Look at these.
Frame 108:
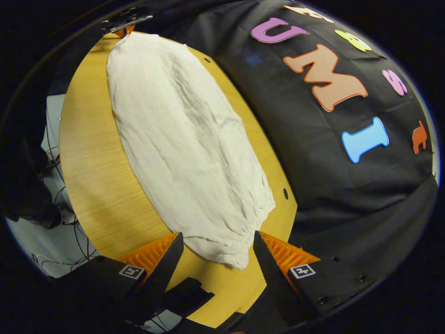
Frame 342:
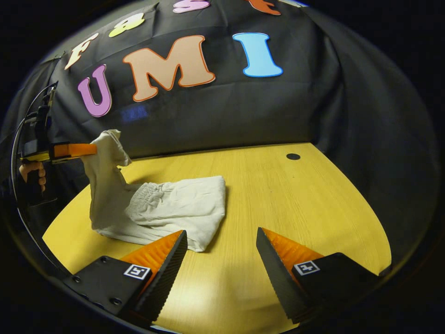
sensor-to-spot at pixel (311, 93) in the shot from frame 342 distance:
48 cm
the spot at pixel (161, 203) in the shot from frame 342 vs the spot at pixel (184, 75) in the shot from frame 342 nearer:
The spot at pixel (161, 203) in the shot from frame 342
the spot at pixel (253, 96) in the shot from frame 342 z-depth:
52 cm
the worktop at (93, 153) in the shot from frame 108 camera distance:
11 cm
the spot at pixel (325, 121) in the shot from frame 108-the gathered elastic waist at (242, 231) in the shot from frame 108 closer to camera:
The gathered elastic waist at (242, 231) in the shot from frame 108
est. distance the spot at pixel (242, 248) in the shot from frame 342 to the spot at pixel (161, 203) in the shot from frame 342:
25 cm
